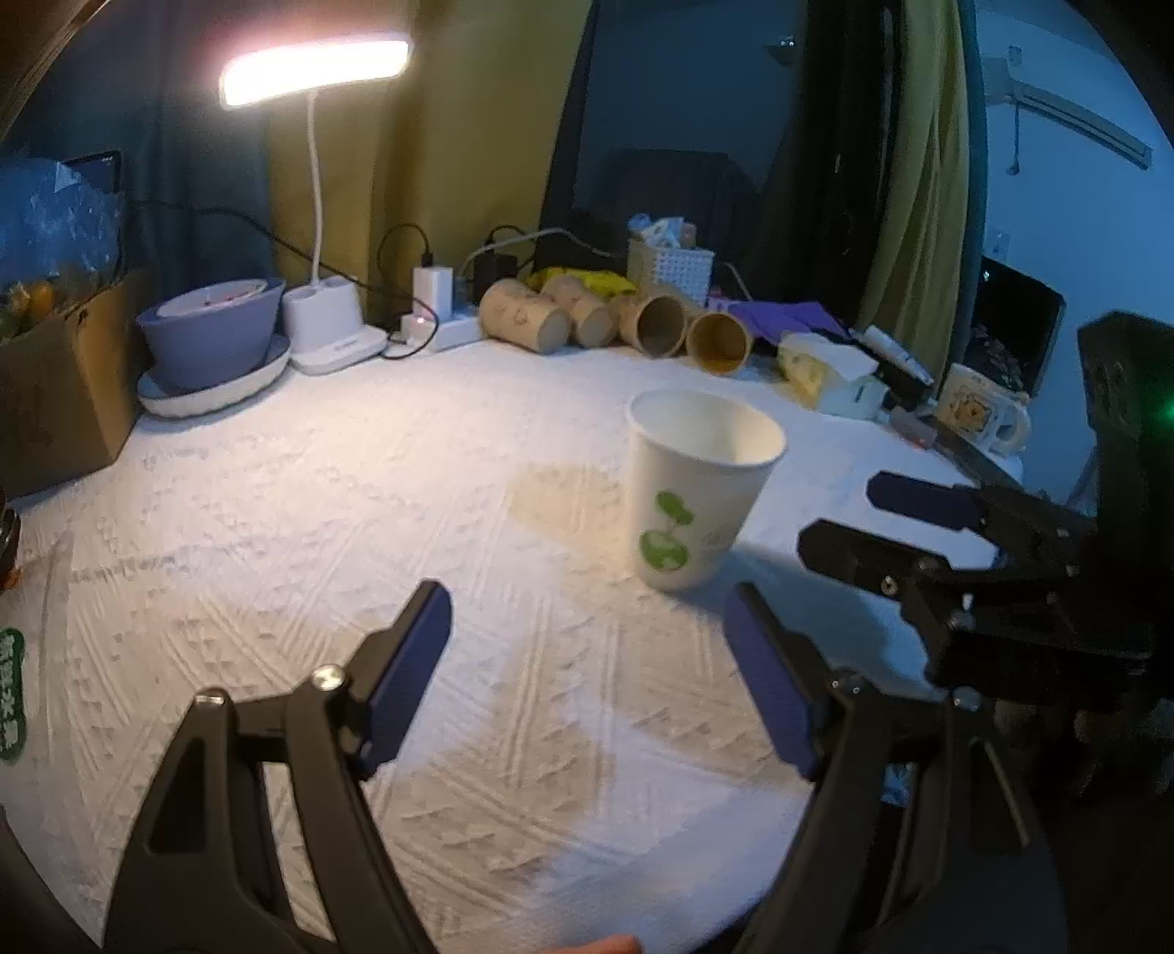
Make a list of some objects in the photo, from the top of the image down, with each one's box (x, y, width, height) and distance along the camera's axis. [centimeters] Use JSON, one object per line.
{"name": "white plastic basket", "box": [627, 239, 88, 67], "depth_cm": 55.6}
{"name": "white charger", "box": [413, 267, 40, 56], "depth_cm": 42.9}
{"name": "cardboard tube", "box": [542, 274, 76, 74], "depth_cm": 47.0}
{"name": "cardboard tube", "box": [479, 279, 93, 75], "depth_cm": 44.1}
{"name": "cardboard tube", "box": [610, 292, 77, 66], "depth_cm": 49.5}
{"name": "white power strip", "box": [384, 310, 102, 47], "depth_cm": 45.7}
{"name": "cardboard tube", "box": [686, 313, 68, 63], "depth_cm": 47.1}
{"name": "white paper cup", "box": [624, 391, 163, 200], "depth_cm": 16.3}

